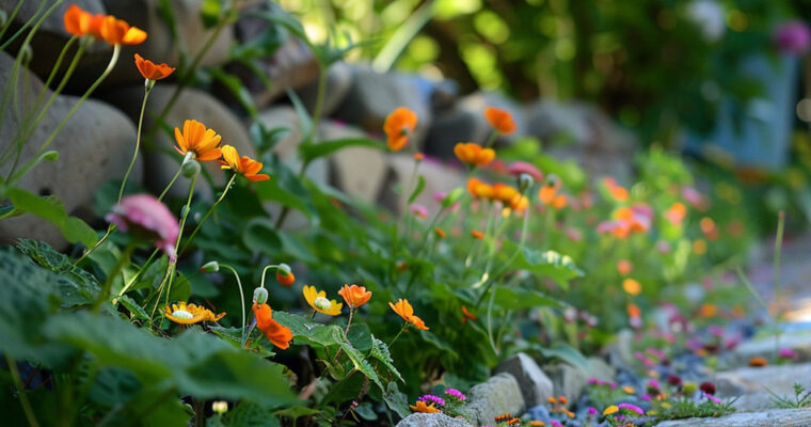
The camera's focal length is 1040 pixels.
- How long is the pink flower at 146,220, as best you can tell? Roughly is fine.
- 0.05m.
- depth from camera for the green leaf at 53,216
Roughly is fine.
- 0.91m.
- Which one is closer up, the pink flower at 146,220 or the green stem at 67,116?
- The pink flower.
